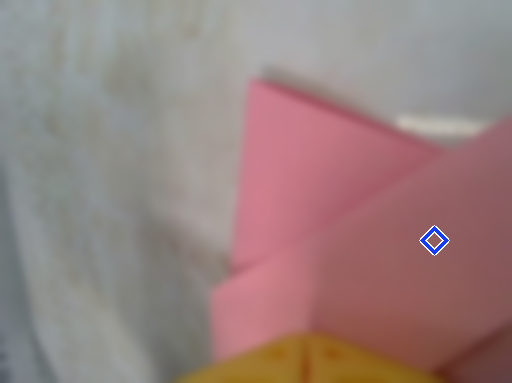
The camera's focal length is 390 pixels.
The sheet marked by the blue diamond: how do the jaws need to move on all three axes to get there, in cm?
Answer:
right 2.1; up 3.9; back 1.3
